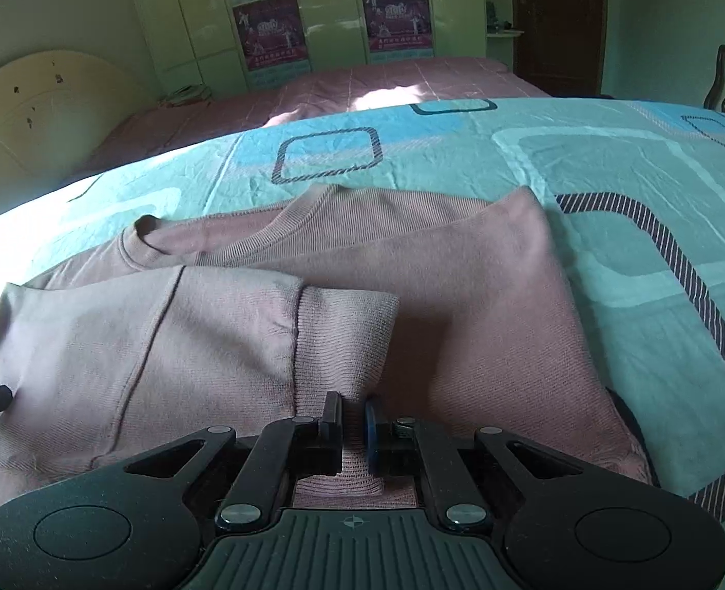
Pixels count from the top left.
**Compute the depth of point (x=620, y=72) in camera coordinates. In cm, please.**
224.9 centimeters

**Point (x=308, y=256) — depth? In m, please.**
0.256 meters

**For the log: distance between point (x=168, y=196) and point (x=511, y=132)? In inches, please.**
14.7 inches

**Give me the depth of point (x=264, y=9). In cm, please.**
177.8 centimeters

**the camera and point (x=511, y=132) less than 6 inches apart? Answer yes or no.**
no

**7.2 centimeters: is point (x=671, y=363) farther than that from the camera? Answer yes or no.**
yes

